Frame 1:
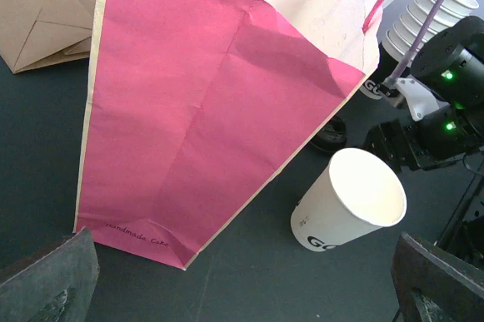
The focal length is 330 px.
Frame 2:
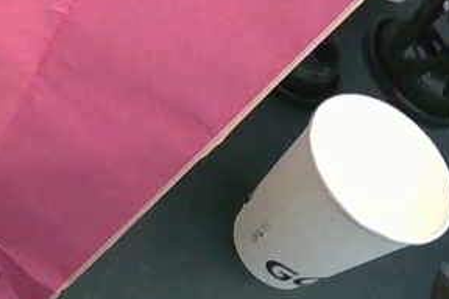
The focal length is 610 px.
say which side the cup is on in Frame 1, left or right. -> right
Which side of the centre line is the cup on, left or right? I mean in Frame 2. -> right
